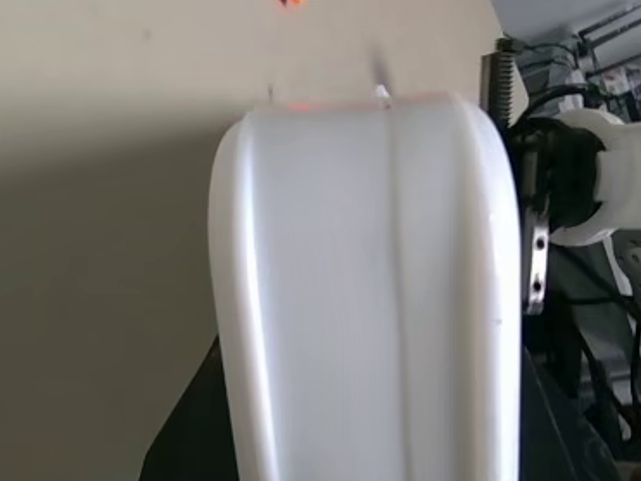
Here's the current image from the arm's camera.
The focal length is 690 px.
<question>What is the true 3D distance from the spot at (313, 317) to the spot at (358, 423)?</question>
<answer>That's roughly 0.012 m.</answer>
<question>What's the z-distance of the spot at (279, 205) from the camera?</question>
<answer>The camera is 0.071 m from the spot at (279, 205).</answer>
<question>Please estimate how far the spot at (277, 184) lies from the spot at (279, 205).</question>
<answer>Close to 0.002 m.</answer>
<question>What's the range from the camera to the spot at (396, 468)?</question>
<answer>I'd estimate 0.070 m.</answer>
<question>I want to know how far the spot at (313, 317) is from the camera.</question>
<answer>It's about 0.071 m away.</answer>
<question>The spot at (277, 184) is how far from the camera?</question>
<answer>About 0.071 m from the camera.</answer>
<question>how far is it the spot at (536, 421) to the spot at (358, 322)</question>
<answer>Looks like 0.031 m.</answer>
